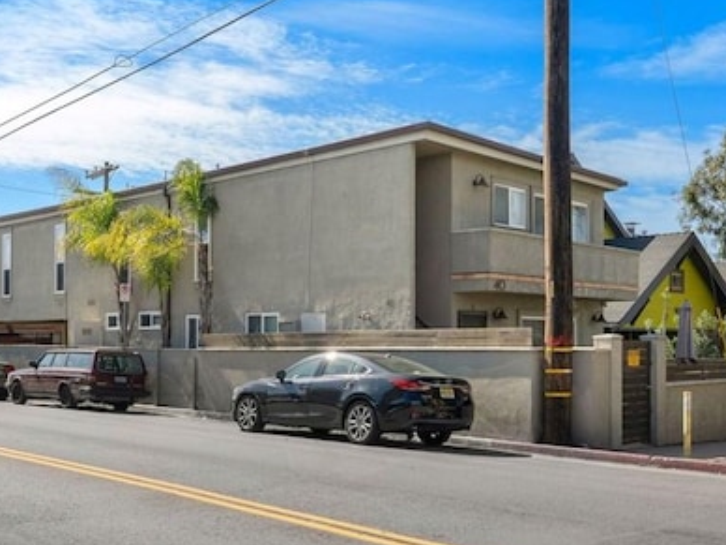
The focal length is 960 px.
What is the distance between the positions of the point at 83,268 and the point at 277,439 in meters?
18.8

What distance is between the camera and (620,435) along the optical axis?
15012 mm

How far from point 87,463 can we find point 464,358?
713 centimetres

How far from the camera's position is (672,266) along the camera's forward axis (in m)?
33.5

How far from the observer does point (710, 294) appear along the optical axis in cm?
3741

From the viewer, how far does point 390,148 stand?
73.1 ft

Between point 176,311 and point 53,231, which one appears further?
point 53,231

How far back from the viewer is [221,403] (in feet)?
72.4

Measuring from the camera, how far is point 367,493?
9689 mm

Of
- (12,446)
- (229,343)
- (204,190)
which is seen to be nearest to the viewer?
(12,446)

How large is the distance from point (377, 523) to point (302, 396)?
7784 mm

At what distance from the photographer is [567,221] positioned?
1504 centimetres

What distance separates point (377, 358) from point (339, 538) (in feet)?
26.0

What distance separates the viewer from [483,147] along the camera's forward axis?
76.1 feet

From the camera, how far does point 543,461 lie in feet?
43.7

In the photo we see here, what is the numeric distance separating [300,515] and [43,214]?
28.0 metres

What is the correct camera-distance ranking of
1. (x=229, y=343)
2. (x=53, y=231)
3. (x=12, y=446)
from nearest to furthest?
(x=12, y=446) < (x=229, y=343) < (x=53, y=231)

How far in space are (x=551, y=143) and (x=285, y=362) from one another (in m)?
7.96

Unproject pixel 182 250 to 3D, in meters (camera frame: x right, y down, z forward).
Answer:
(-4.96, -0.61, 26.62)

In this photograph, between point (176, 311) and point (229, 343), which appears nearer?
point (229, 343)

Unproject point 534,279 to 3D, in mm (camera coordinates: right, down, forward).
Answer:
(4137, 181, 23238)

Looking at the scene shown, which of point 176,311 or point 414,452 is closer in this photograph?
point 414,452

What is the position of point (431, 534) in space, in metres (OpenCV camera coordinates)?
(0.55, 2.10, 7.66)
